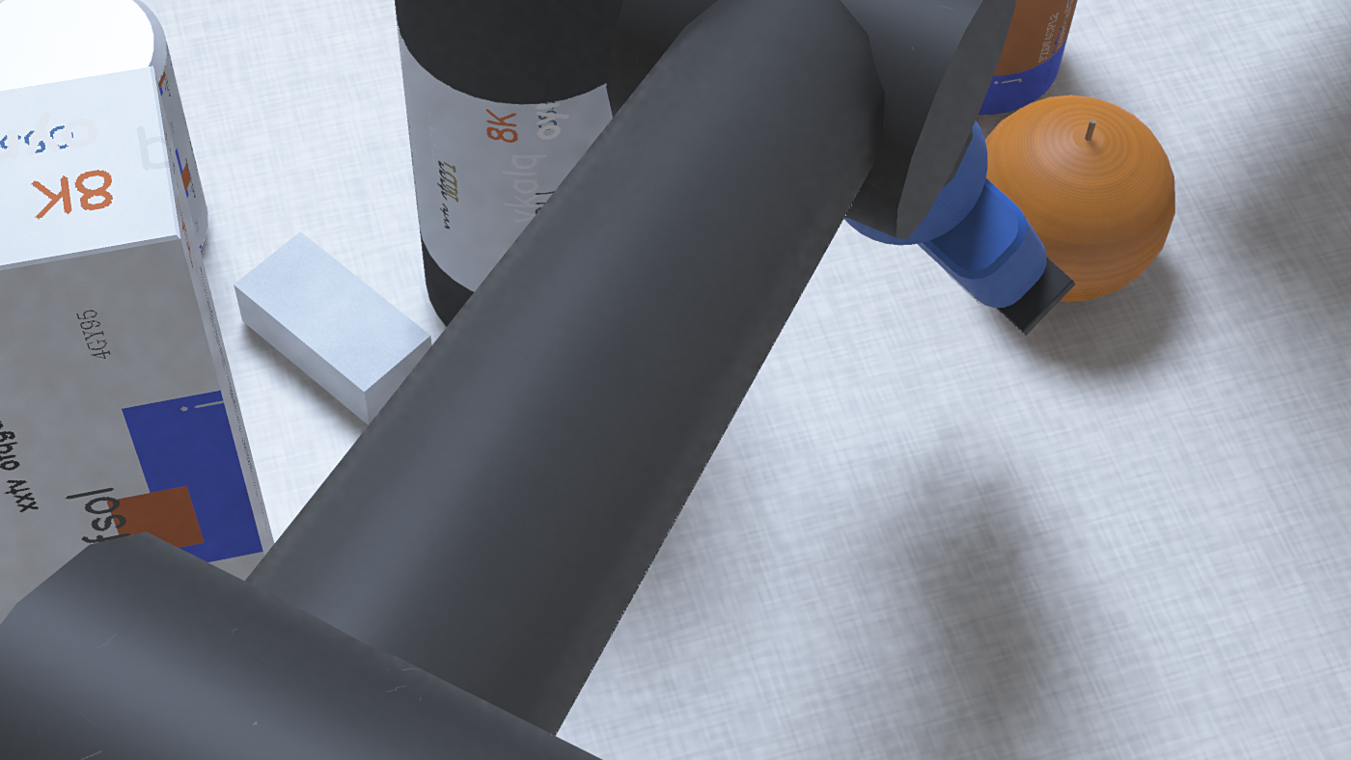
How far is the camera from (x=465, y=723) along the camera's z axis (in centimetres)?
32.0

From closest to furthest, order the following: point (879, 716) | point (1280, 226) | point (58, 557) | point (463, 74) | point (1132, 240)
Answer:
point (58, 557)
point (463, 74)
point (879, 716)
point (1132, 240)
point (1280, 226)

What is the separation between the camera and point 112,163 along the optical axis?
0.51 meters

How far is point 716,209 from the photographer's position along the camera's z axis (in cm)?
45.7

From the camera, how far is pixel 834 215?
504 millimetres

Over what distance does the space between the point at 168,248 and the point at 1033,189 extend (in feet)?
1.34

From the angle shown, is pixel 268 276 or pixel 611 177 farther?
pixel 268 276

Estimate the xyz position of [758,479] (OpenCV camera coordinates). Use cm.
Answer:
(3.1, 3.8, 82.6)

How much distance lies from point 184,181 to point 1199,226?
0.41m

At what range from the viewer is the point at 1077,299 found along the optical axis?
84.9 cm

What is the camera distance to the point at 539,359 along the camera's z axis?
1.319 feet

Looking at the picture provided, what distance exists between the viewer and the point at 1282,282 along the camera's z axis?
2.900ft

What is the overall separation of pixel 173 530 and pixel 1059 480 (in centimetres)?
36.2

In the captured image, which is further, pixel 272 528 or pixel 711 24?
pixel 272 528

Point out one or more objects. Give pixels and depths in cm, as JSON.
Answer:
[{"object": "block", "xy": [331, 325], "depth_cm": 82.8}]

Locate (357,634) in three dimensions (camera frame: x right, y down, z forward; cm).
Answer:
(-4.9, 3.9, 33.8)

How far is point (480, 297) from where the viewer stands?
433mm

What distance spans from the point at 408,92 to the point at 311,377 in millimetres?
140
